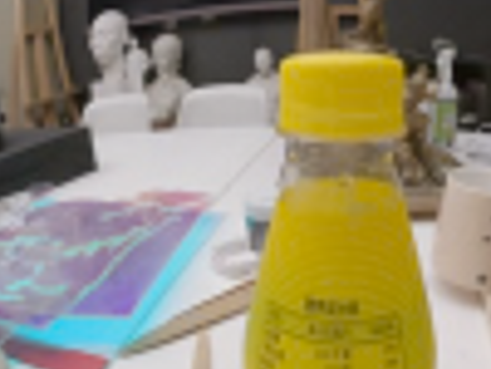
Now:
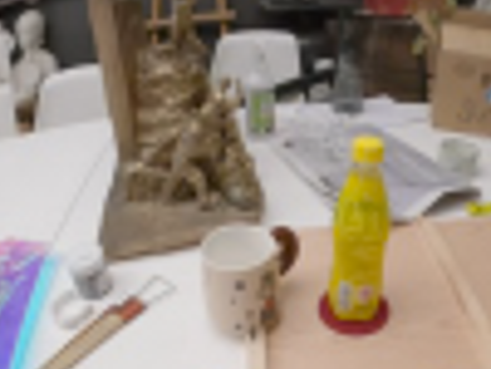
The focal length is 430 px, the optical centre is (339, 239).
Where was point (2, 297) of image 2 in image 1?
[143, 232]
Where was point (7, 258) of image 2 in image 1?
[153, 203]
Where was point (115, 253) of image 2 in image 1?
hidden
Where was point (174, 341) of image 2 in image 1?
hidden
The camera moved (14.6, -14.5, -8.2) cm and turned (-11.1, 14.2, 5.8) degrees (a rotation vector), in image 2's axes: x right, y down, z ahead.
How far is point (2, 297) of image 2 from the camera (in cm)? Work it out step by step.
Same point in image 1: (143, 232)
Lens distortion: too large to triangulate
Estimated depth: about 46.2 cm
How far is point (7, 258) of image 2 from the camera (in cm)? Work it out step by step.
Same point in image 1: (153, 203)
Lens distortion: too large to triangulate
Estimated depth: about 53.1 cm
